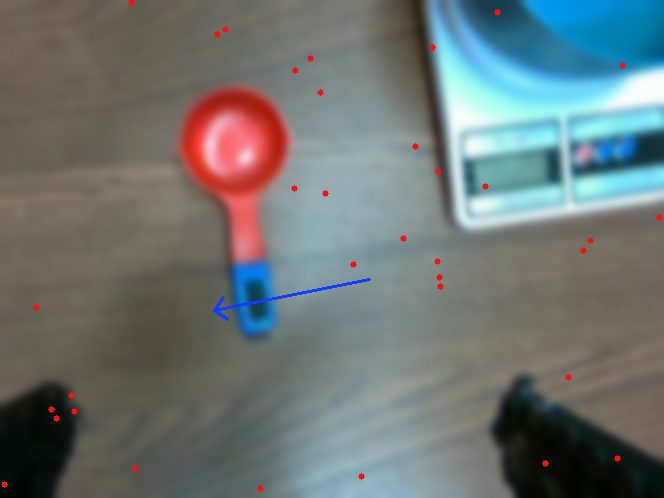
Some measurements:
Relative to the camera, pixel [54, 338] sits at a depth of 27.4 cm.
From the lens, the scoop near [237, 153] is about 28.8 cm away.
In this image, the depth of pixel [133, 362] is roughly 28.1 cm.
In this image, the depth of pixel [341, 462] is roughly 30.1 cm.
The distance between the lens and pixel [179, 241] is 28.7 cm.
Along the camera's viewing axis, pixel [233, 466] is 29.0 cm out.
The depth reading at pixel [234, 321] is 29.1 cm.
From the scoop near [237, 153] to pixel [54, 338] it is 16.8 cm.
